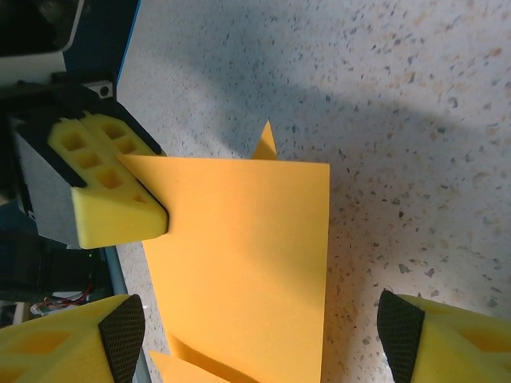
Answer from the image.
[request] How long is a straight line from the fingertips to the plane located at (247,263) (mm)?
[reply] 33 millimeters
